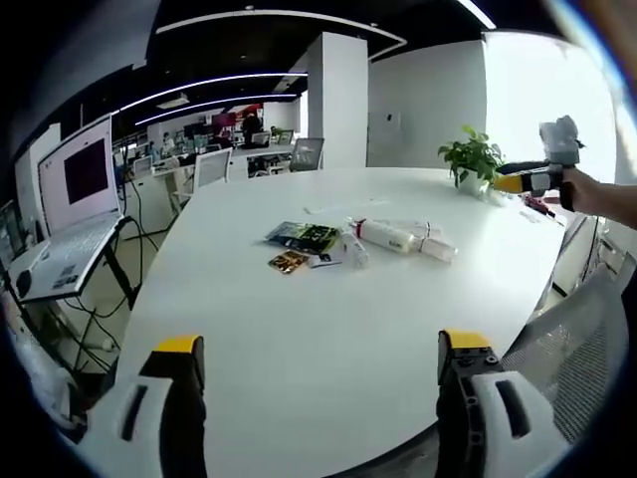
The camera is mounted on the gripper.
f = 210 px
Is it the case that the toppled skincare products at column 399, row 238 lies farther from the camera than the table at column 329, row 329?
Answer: yes
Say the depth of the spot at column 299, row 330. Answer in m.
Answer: 0.269 metres
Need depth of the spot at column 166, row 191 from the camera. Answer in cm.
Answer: 196.2 centimetres
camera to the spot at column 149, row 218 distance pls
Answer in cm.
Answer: 195.4 centimetres
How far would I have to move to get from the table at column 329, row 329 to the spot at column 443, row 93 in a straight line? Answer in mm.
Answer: 3219 millimetres
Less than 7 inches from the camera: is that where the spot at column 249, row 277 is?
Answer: no
